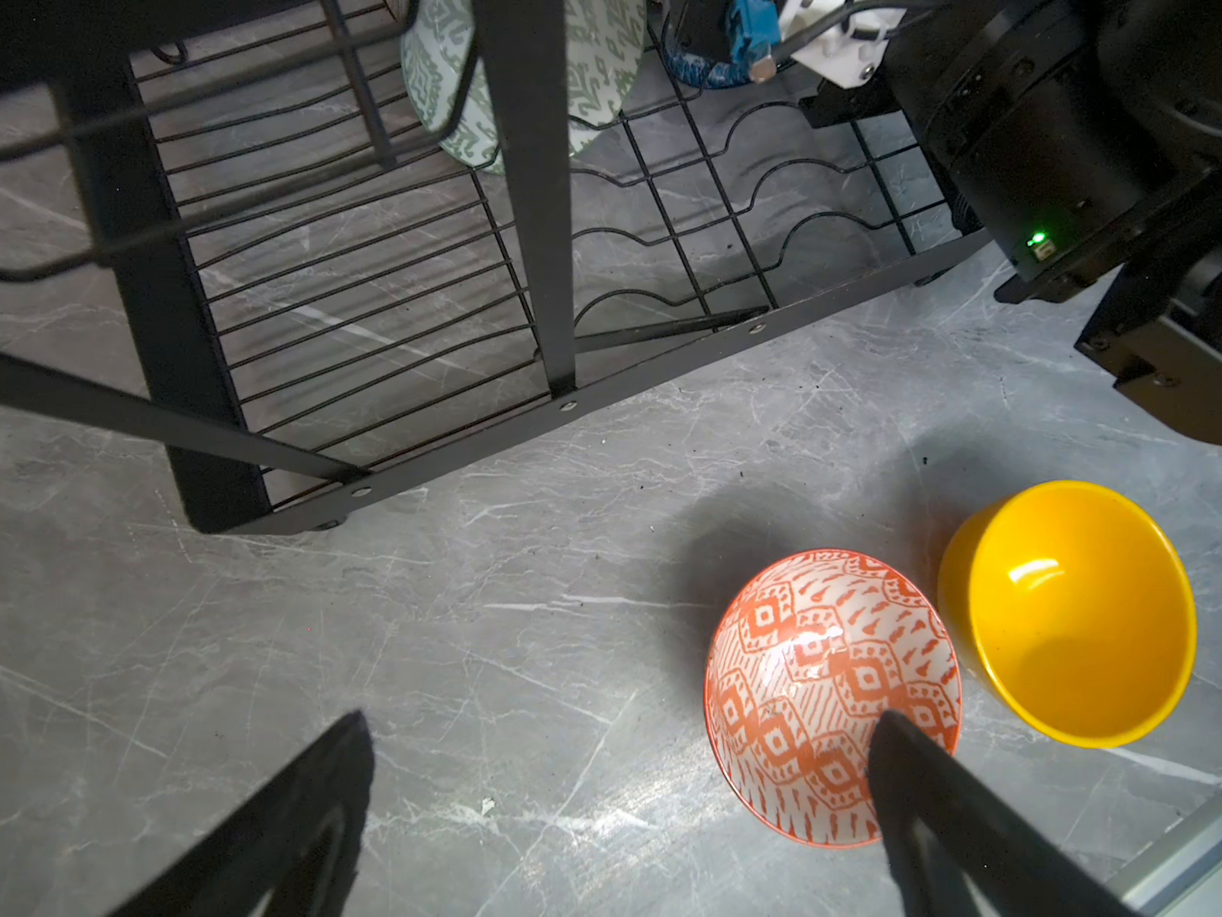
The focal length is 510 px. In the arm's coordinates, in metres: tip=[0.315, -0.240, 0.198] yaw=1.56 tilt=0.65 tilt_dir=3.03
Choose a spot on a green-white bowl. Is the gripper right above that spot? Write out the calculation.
Green-white bowl: pixel (593, 81)
Going straight down, the gripper lands at: (594, 619)
Gap right in the image ≈ -0.003 m
Gap up in the image ≈ 0.269 m
Image right, in the arm's axes = (cos(yaw), sin(yaw)) = (cos(1.56), sin(1.56)) = (0.011, 1.000)
Image up, in the arm's axes = (-sin(yaw), cos(yaw)) = (-1.000, 0.011)
Move = gap right × image right + gap up × image up = -0.003 × (0.011, 1.000) + 0.269 × (-1.000, 0.011) = (-0.269, 0.000) m
Target = tip + move = (0.315, -0.240) + (-0.269, 0.000) = (0.046, -0.240) m
Distance to move = √((-0.269)² + 0.000²) = 0.269 m
Lined up (within 0.02 m)? 0.269 ≥ 0.02, so no
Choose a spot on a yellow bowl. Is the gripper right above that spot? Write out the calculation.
Yellow bowl: pixel (1067, 609)
Going straight down, the gripper lands at: (594, 619)
Gap right in the image ≈ 0.252 m
Gap up in the image ≈ 0.003 m
Image right, in the arm's axes = (cos(yaw), sin(yaw)) = (cos(1.56), sin(1.56)) = (0.011, 1.000)
Image up, in the arm's axes = (-sin(yaw), cos(yaw)) = (-1.000, 0.011)
Move = gap right × image right + gap up × image up = 0.252 × (0.011, 1.000) + 0.003 × (-1.000, 0.011) = (0.000, 0.252) m
Target = tip + move = (0.315, -0.240) + (0.000, 0.252) = (0.315, 0.012) m
Distance to move = √(0.000² + 0.252²) = 0.252 m
Lined up (within 0.02 m)? 0.252 ≥ 0.02, so no
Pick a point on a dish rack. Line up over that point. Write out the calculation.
Dish rack: pixel (385, 310)
Going straight down, the gripper lands at: (594, 619)
Gap right in the image ≈ -0.117 m
Gap up in the image ≈ 0.158 m
Image right, in the arm's axes = (cos(yaw), sin(yaw)) = (cos(1.56), sin(1.56)) = (0.011, 1.000)
Image up, in the arm's axes = (-sin(yaw), cos(yaw)) = (-1.000, 0.011)
Move = gap right × image right + gap up × image up = -0.117 × (0.011, 1.000) + 0.158 × (-1.000, 0.011) = (-0.159, -0.115) m
Target = tip + move = (0.315, -0.240) + (-0.159, -0.115) = (0.156, -0.355) m
Distance to move = √((-0.159)² + (-0.115)²) = 0.196 m
Lined up already (within 0.02 m)? 0.196 ≥ 0.02, so no
